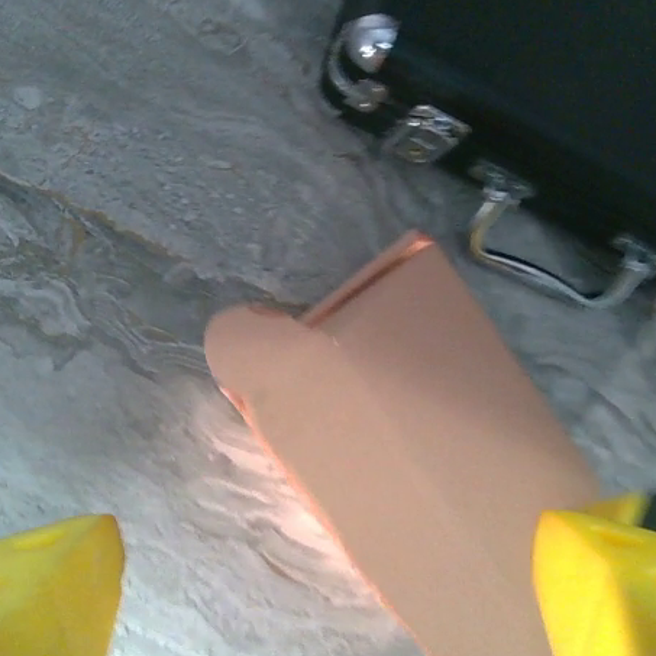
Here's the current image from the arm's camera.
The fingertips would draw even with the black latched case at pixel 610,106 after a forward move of 22.1 cm.
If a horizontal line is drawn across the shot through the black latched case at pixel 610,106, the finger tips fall below it.
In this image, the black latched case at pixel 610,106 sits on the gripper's right.
